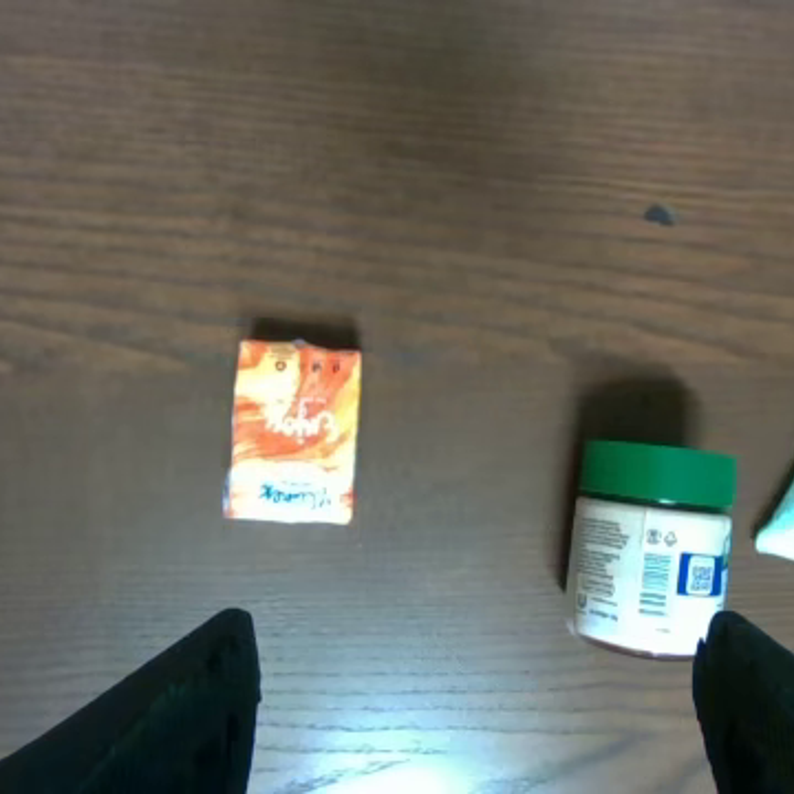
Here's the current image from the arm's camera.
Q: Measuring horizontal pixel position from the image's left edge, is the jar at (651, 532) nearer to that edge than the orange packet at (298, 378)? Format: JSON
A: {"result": "no"}
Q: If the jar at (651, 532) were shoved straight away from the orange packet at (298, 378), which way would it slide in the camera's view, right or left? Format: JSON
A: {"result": "right"}
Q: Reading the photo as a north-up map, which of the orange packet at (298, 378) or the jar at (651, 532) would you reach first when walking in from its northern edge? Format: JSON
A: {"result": "the orange packet"}
